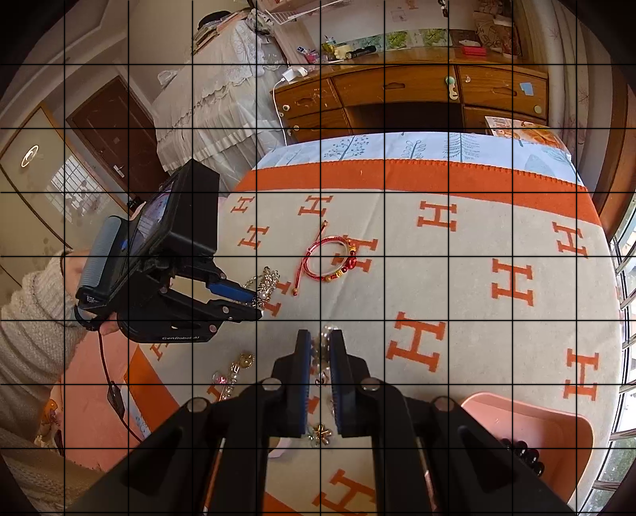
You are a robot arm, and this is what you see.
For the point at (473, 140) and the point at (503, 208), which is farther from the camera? point at (473, 140)
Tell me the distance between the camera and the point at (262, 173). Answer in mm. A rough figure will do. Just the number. 486
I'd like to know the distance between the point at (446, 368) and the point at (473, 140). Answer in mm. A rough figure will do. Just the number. 363
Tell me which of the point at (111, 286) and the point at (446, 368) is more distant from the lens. point at (446, 368)
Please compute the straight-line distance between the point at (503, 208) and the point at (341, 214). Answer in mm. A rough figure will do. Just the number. 209
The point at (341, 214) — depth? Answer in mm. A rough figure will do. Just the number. 313
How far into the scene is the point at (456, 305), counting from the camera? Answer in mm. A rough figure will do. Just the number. 191
